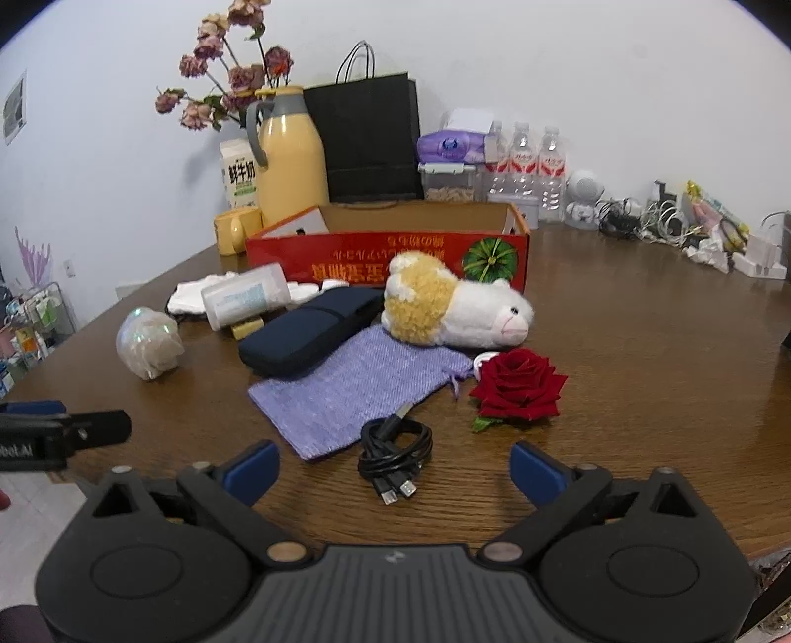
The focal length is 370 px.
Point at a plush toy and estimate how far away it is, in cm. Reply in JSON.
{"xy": [429, 306], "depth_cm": 26.3}
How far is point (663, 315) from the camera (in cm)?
33.6
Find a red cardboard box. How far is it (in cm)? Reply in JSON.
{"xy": [482, 242], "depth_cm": 35.1}
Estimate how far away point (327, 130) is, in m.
0.665
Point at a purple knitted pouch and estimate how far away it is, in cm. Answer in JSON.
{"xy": [374, 374], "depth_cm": 26.8}
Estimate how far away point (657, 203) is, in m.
0.628
